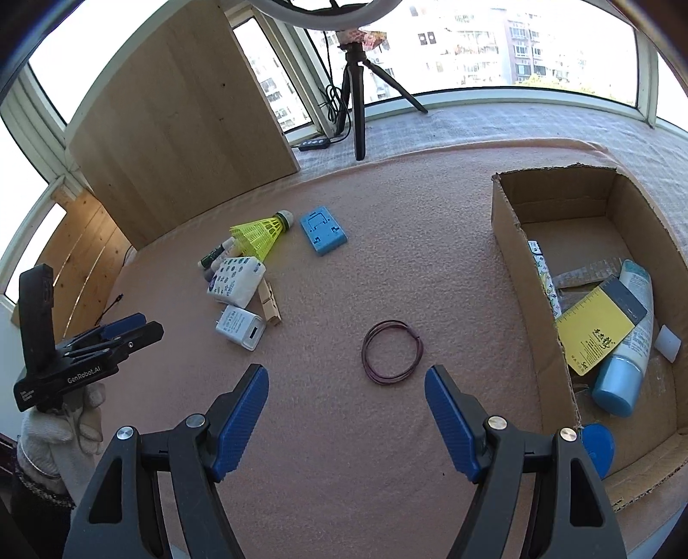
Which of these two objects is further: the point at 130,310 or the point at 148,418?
the point at 130,310

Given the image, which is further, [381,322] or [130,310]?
[130,310]

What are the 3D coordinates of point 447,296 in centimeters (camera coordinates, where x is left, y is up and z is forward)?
(-8.7, 0.2, 21.4)

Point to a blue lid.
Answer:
(595, 443)

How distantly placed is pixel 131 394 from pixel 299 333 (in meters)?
0.327

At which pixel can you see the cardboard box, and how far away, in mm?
(512, 232), 162 mm

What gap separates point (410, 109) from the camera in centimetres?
41.0

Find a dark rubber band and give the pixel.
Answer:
(390, 350)

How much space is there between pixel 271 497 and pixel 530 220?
350 mm

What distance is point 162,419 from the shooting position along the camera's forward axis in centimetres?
25.6

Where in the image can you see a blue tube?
(626, 344)

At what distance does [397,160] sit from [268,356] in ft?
0.997

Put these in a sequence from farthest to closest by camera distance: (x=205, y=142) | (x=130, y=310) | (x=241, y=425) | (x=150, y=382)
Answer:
(x=130, y=310), (x=205, y=142), (x=150, y=382), (x=241, y=425)

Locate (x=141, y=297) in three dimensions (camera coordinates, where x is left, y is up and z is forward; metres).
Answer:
(0.422, 0.003, 0.431)

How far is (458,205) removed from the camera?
0.258 metres

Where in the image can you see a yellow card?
[595,332]

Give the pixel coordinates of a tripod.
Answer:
[357, 85]

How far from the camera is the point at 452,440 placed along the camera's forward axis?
7.5 cm

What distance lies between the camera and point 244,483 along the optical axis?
0.615ft

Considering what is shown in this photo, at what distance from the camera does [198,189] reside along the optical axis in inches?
17.49

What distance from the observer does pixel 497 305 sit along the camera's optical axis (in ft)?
0.633

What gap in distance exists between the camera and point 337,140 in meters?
0.420

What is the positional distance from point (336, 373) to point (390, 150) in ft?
1.099
